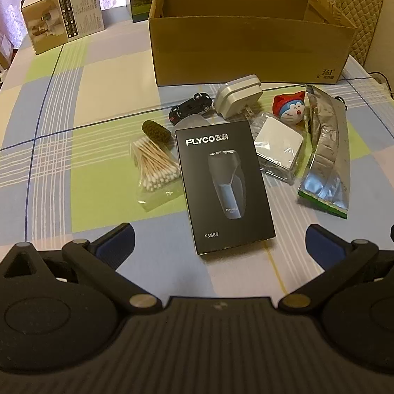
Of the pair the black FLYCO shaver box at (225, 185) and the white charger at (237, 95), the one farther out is the white charger.
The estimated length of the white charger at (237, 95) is 3.0 inches.
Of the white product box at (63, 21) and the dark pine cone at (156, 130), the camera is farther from the white product box.
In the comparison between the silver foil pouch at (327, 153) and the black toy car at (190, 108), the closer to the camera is the silver foil pouch.
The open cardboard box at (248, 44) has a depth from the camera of 14.5 inches.
